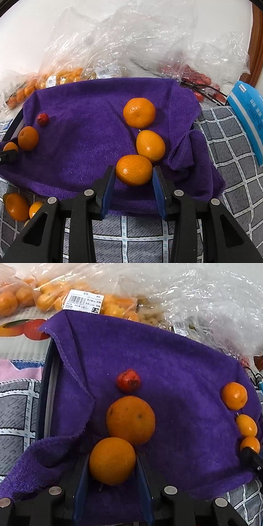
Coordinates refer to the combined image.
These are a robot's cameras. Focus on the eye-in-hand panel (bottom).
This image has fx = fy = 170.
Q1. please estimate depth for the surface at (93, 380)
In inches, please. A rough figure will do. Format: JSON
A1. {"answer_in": 7}

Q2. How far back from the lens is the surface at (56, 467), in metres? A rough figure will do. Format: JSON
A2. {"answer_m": 0.09}

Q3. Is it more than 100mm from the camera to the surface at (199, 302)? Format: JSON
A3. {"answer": true}

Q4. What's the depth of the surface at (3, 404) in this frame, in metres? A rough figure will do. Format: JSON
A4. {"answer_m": 0.12}

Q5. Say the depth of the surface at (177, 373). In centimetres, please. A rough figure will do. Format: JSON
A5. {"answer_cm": 23}

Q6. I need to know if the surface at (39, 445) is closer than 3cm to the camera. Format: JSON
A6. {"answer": false}

